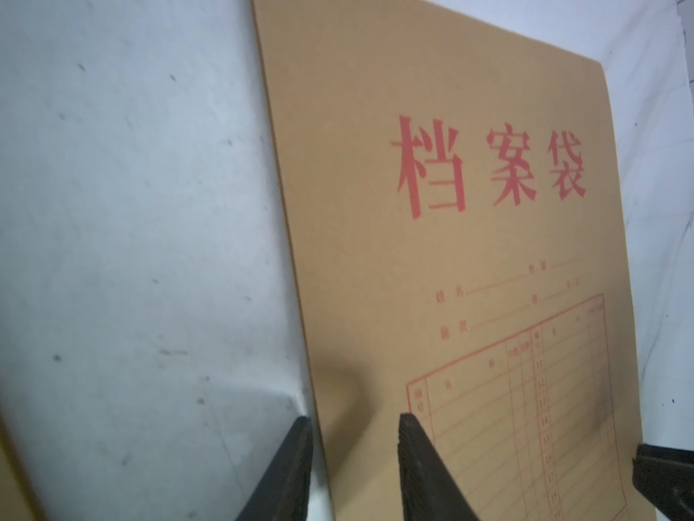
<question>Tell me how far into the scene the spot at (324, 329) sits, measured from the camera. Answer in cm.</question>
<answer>10.0</answer>
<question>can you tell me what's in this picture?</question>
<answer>a brown paper folder with red chinese characters and a printed red table lies on a pale surface, with dark gripper fingers at the bottom edge.</answer>
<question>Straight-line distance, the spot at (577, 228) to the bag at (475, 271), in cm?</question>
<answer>9.8</answer>
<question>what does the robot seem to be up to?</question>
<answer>it looks like it's reaching toward a brown paper file folder, maybe to pick it up or move it.</answer>
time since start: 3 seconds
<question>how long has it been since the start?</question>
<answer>3 seconds</answer>
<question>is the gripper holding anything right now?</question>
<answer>doesn't look like it, the jaws seem empty</answer>
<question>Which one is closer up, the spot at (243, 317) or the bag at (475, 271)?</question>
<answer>spot at (243, 317)</answer>
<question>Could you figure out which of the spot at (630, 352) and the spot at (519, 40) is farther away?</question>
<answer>spot at (630, 352)</answer>
